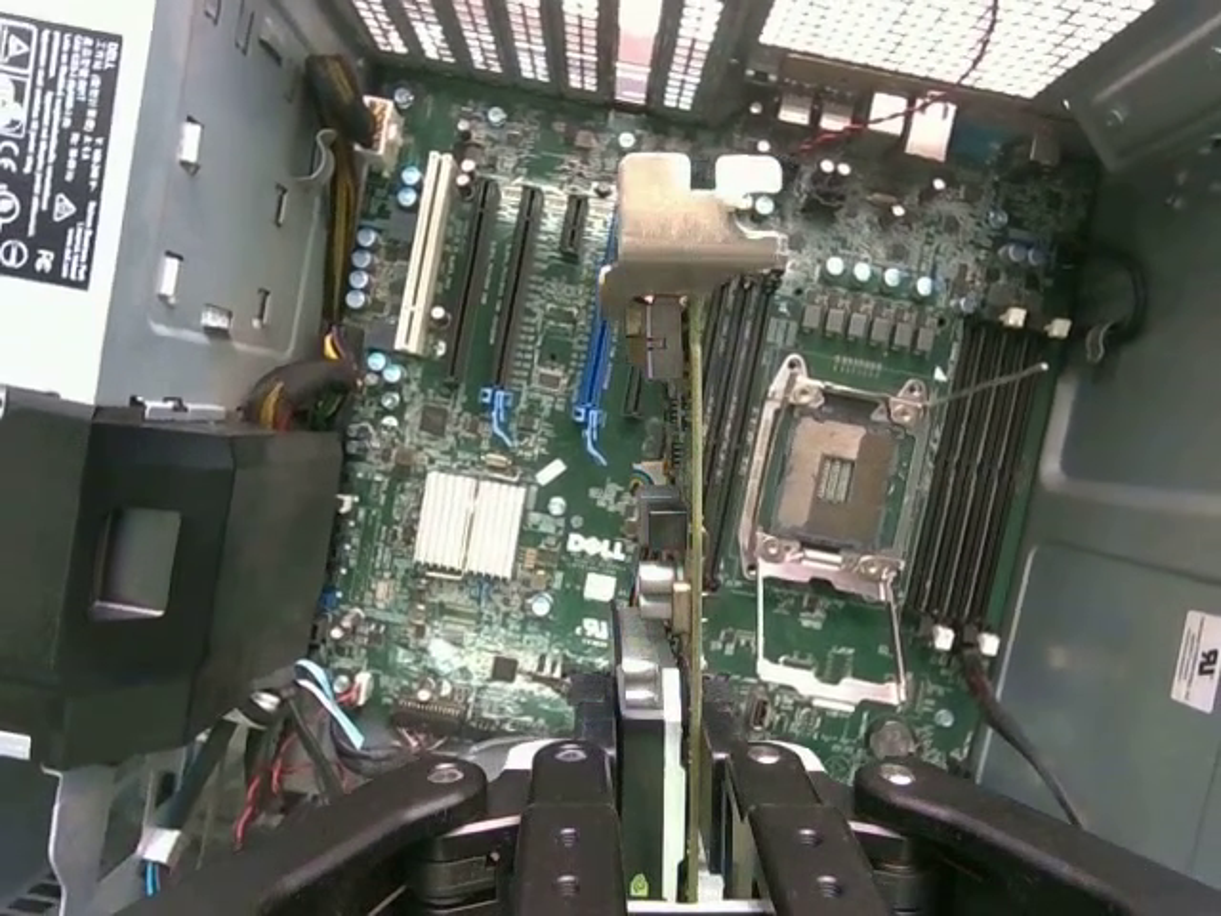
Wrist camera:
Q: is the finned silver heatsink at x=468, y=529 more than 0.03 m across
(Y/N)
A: Y.
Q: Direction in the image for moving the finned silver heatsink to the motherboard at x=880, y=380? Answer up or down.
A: Up.
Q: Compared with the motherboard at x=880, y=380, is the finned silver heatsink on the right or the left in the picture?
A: Left.
